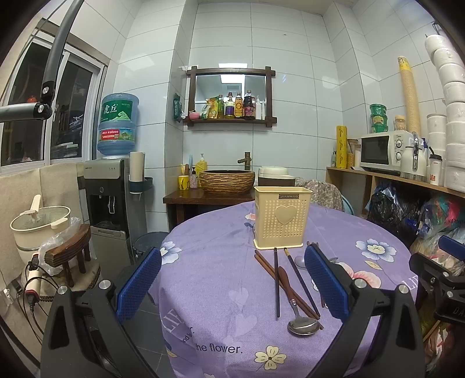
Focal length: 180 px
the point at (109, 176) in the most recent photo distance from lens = 81.4 cm.
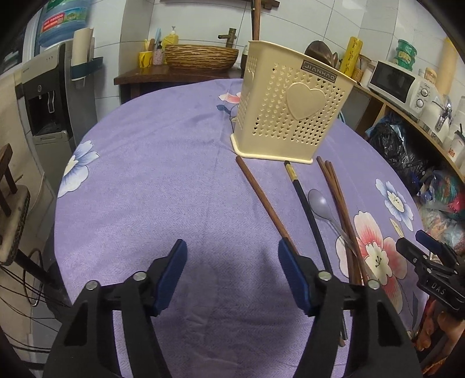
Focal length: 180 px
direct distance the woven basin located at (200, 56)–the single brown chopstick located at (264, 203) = 76.0 cm.
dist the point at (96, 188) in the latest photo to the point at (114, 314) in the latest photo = 13.3 cm.
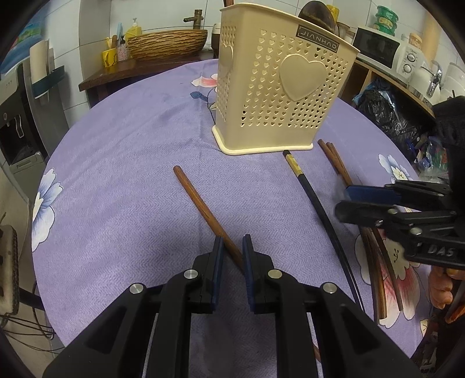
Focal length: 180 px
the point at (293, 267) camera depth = 12.4 cm.
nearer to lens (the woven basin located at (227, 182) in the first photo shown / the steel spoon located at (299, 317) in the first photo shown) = The steel spoon.
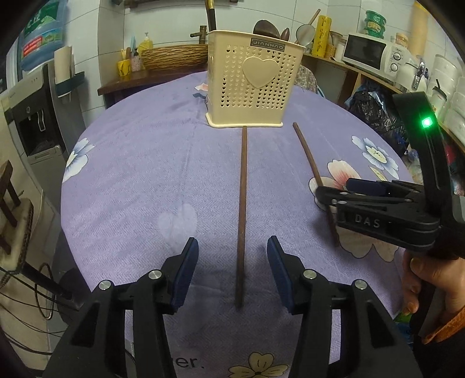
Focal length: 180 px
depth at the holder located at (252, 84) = 22.6 cm.
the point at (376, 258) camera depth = 13.7 cm.
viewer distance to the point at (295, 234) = 15.3 cm.
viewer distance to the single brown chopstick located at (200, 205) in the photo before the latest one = 14.4 cm.
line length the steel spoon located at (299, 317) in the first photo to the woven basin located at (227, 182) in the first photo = 91.4 cm.
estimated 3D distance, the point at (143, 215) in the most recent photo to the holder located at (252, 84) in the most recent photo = 22.5 cm.
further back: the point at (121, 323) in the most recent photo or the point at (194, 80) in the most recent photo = The point at (194, 80) in the most recent photo.
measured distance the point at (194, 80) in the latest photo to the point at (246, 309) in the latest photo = 60.4 cm.
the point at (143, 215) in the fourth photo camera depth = 14.8 cm.
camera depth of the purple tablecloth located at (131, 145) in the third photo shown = 18.1 cm.
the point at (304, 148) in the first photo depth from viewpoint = 145.1 cm.
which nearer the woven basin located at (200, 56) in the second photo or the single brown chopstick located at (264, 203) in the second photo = The single brown chopstick.
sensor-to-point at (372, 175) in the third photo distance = 22.2 cm.
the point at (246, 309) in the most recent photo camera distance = 10.7 cm.
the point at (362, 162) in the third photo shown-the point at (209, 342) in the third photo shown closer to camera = The point at (209, 342) in the third photo shown.
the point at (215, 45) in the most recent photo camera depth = 17.3 cm.
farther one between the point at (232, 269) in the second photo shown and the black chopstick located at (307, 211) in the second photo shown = The black chopstick located at (307, 211) in the second photo shown.
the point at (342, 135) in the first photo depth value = 121.2 cm.
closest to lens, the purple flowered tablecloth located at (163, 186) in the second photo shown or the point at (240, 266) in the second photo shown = The point at (240, 266) in the second photo shown.
